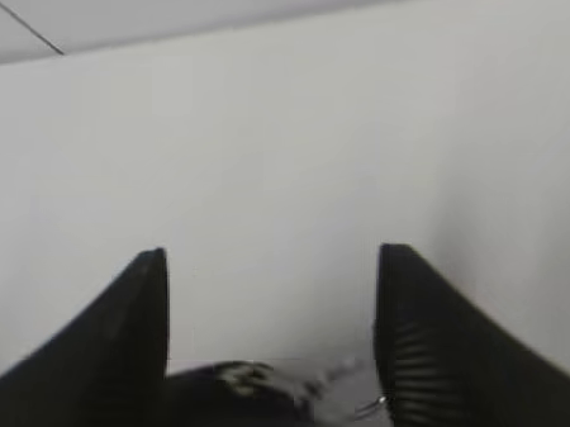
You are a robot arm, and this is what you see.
The spot at pixel <533, 28> has a depth from the camera of 29.1 centimetres.
The distance between the lens and the spot at pixel <355, 52> is 33.7 centimetres.
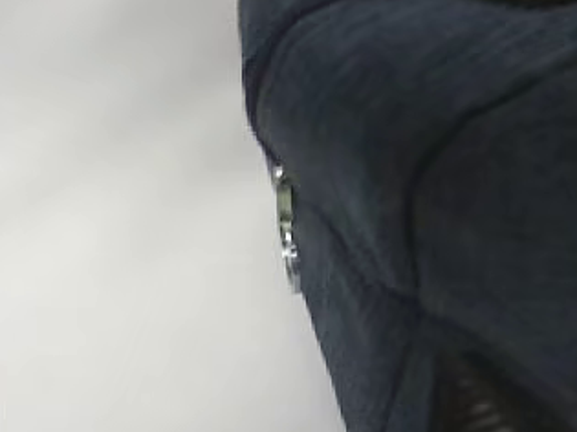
The spot at pixel <457, 0> has a depth from the camera of 18.4 centimetres.
The distance between the lens and the spot at pixel <41, 328> is 36.4 centimetres.
